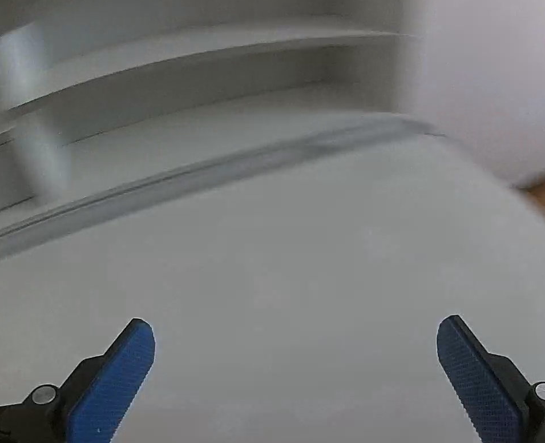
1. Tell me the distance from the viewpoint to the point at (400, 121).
458 mm.
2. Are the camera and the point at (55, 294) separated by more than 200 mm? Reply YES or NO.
YES.
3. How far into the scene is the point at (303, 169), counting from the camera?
372 mm.
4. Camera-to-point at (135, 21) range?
383 mm.
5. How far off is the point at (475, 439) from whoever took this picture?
162 mm.
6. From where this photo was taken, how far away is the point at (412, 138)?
425 mm.
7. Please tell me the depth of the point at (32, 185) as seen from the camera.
322 mm.
